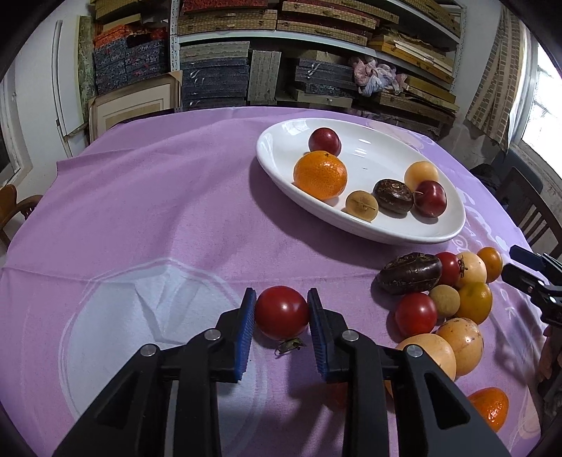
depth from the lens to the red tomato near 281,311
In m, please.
0.105 m
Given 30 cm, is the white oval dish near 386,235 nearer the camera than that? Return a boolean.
true
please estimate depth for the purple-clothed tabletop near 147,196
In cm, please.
19.6 cm
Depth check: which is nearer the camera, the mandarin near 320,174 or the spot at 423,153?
the mandarin near 320,174
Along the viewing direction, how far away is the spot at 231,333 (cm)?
8.0 cm
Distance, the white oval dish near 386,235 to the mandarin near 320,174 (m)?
0.072 m
